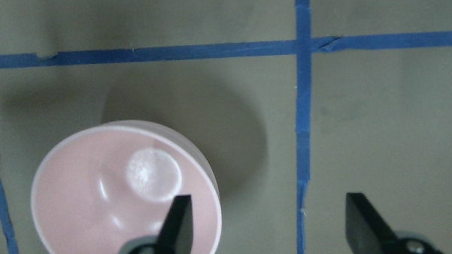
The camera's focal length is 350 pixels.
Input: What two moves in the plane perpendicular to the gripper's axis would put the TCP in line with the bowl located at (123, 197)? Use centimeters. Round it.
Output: Go 10 cm left and 4 cm down.
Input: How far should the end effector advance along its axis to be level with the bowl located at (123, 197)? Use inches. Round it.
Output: It's 4 in.
